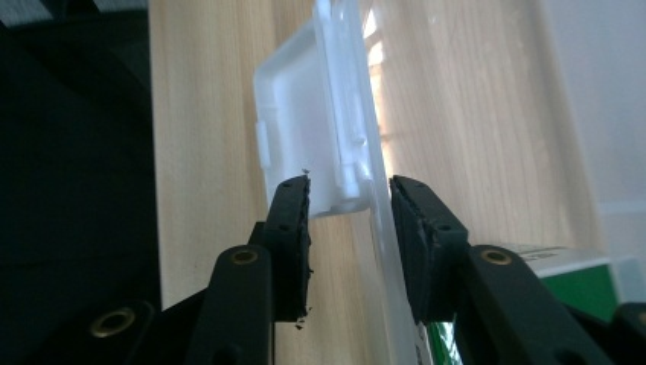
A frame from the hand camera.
Operator: depth from camera for the white latch located at (308, 130)
Measure in centimeters. Format: JSON
Robot: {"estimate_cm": 11.7}
Operator: What is the distance between the camera and the spot at pixel (209, 34) in centimeters? Format: JSON
Robot: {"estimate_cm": 19.7}
Operator: Estimate the camera's range to the spot at pixel (17, 314). Measure in centimeters. Format: JSON
Robot: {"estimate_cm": 19.5}
Operator: Q: distance between the spot at pixel (349, 158) and the white latch located at (308, 130) in centimeters? Format: JSON
Robot: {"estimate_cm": 4.1}
Operator: Which is farther out, the spot at pixel (60, 295) or the spot at pixel (349, 158)? Format: JSON
Robot: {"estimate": "spot at pixel (60, 295)"}
